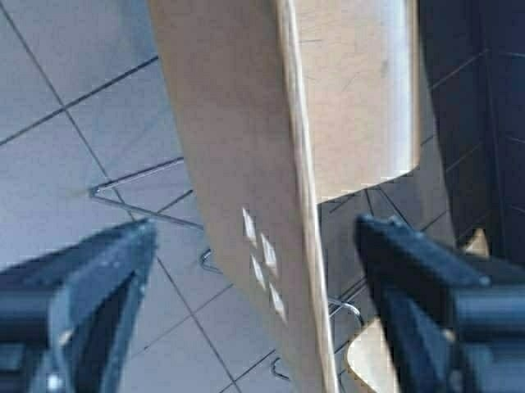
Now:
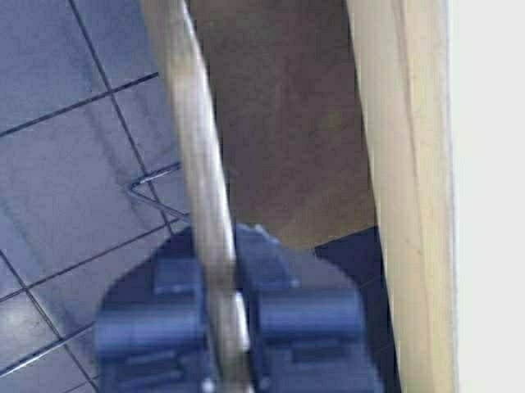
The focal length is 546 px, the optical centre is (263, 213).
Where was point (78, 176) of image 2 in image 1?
[108, 151]
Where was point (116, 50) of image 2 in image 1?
[132, 35]
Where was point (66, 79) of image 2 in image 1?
[92, 64]
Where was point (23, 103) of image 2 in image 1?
[58, 88]
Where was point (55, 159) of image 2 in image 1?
[88, 137]
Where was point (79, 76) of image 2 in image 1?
[103, 60]
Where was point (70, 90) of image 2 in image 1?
[97, 73]
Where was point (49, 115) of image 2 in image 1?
[81, 97]
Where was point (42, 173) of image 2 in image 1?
[78, 150]
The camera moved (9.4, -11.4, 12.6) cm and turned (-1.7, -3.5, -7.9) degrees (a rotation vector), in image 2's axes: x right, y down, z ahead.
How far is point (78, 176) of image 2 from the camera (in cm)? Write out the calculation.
Same point in image 1: (108, 151)
Lens distortion: small
Corrected for the turn = (108, 151) rotated by (1.7, 3.5, 7.9) degrees = (154, 117)
Parallax in x = 154 - 78 = 76 px
Pixels from centre = 154 - 263 = -109 px
Depth = (focal length * move right - pixels from centre * move ahead) / parallax = (546 * 9.4 - (-109) * 12.6) / 76 = (5132.4 - (-1373.4)) / 76 = 6505.8 / 76 = 85.6 cm
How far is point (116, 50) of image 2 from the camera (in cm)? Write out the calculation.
Same point in image 1: (132, 35)
Lens distortion: small
Corrected for the turn = (132, 35) rotated by (1.7, 3.5, 7.9) degrees = (192, 5)
Parallax in x = 192 - 116 = 76 px
Pixels from centre = 192 - 263 = -71 px
Depth = (focal length * move right - pixels from centre * move ahead) / parallax = (546 * 9.4 - (-71) * 12.6) / 76 = (5132.4 - (-894.6)) / 76 = 6027 / 76 = 79.3 cm
